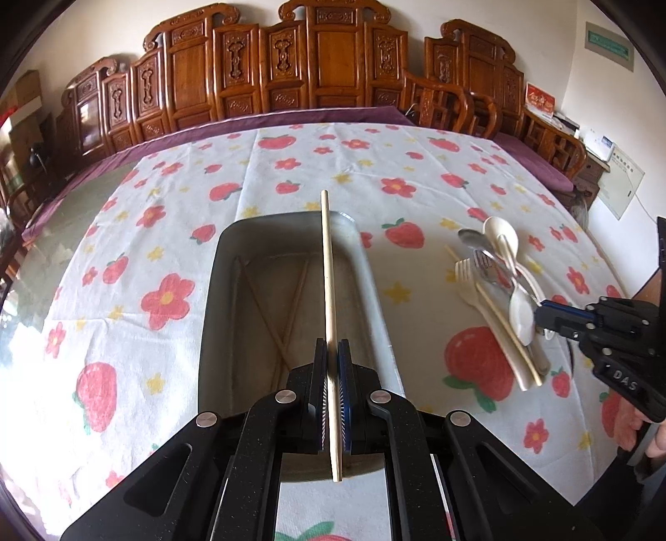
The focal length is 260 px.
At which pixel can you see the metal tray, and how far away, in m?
(373, 300), 0.184 m

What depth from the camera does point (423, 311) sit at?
0.232 m

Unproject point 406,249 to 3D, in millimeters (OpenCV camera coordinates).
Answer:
(84, -38, 281)

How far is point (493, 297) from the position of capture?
243 mm

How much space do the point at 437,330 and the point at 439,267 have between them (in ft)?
0.260

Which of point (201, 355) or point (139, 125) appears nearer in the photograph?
point (201, 355)

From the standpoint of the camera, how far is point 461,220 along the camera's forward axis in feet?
1.052

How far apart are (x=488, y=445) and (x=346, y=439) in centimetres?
4.4

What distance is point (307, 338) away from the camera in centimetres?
21.3

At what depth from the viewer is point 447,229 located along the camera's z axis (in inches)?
12.10

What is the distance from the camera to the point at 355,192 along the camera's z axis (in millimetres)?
345

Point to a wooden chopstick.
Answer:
[328,291]

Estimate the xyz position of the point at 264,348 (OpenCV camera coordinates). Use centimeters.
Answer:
(-5.8, 5.5, 20.6)

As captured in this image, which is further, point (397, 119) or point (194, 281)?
point (397, 119)

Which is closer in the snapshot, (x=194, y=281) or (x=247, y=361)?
(x=247, y=361)

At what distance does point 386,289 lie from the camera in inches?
9.69

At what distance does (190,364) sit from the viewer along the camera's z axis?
192mm

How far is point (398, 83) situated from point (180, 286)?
4.244ft

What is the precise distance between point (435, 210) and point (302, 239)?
201mm
